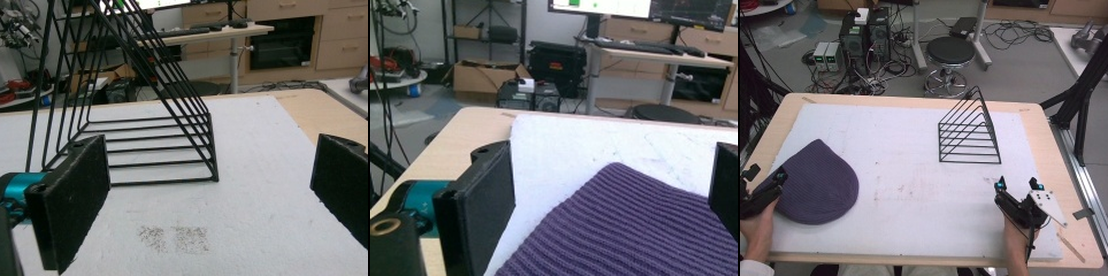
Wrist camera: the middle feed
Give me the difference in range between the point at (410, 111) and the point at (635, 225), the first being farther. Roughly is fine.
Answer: 79 inches
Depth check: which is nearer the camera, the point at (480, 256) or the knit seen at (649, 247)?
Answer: the point at (480, 256)
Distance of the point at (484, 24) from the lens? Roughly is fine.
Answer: 120 inches
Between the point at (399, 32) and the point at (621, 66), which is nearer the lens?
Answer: the point at (621, 66)
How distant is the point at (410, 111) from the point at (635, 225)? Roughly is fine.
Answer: 90 inches
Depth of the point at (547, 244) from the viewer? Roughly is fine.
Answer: 7 inches
